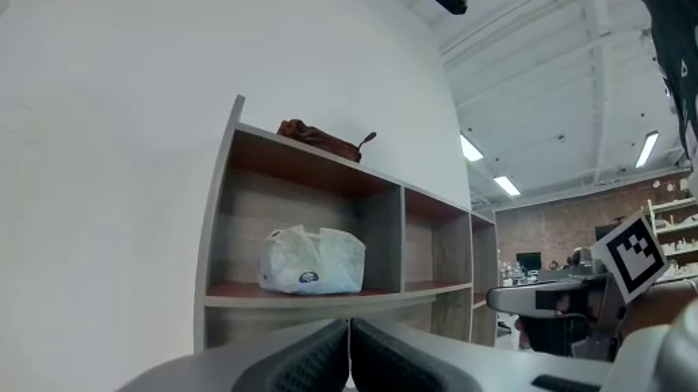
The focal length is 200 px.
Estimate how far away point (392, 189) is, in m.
0.41
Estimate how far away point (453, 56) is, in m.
1.43
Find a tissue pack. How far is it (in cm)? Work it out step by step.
Position in the image: (310, 262)
Edge pixels: (310, 293), (314, 231)
Size in the image = sqrt((314 - 310)^2 + (293 - 231)^2) = 62 px
Real size: about 8.9 cm
Distance from the camera = focal length * real size / size in the image = 200 * 8.9 / 62 = 28.7 cm
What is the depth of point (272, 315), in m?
0.35
